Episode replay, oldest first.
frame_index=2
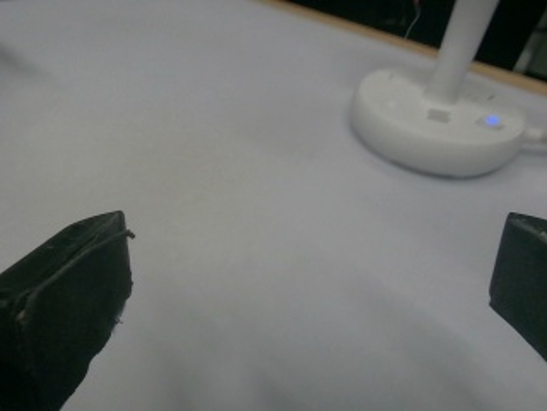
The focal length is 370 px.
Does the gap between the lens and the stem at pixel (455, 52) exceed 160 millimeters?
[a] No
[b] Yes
[b]
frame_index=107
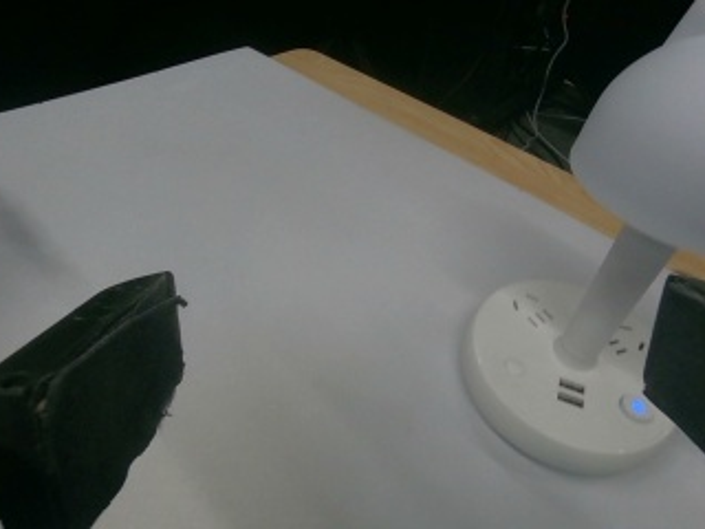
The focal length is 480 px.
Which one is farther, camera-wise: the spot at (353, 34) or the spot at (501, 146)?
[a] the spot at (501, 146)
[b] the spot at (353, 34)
[b]
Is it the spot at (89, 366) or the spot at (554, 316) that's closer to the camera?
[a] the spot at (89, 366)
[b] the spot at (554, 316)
[a]
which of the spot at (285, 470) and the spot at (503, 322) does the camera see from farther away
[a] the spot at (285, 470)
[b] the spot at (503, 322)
[b]
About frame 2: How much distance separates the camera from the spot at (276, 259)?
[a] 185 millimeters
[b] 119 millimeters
[a]
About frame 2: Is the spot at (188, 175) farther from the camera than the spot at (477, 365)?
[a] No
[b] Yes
[b]
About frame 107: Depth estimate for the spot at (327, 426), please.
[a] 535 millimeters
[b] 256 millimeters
[b]
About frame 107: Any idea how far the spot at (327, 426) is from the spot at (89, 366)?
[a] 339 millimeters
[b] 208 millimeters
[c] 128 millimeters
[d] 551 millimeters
[b]
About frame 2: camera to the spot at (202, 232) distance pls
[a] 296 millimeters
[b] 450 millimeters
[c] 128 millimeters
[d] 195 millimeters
[d]
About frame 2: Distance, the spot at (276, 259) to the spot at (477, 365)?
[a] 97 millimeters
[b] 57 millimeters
[a]
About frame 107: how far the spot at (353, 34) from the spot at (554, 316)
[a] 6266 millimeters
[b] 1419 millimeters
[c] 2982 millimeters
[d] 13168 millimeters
[b]
